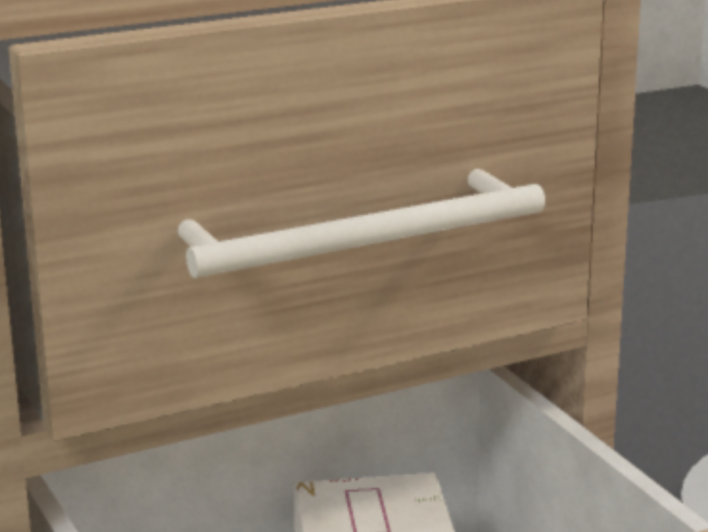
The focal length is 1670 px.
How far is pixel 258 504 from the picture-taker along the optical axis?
30.01 inches

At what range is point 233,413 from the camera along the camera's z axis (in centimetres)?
66.7

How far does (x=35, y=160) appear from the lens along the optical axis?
1.904 feet

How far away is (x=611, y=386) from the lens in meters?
0.752

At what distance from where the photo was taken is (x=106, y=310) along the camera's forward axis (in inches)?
24.12

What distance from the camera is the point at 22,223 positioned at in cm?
61.3

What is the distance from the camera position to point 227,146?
61.1cm
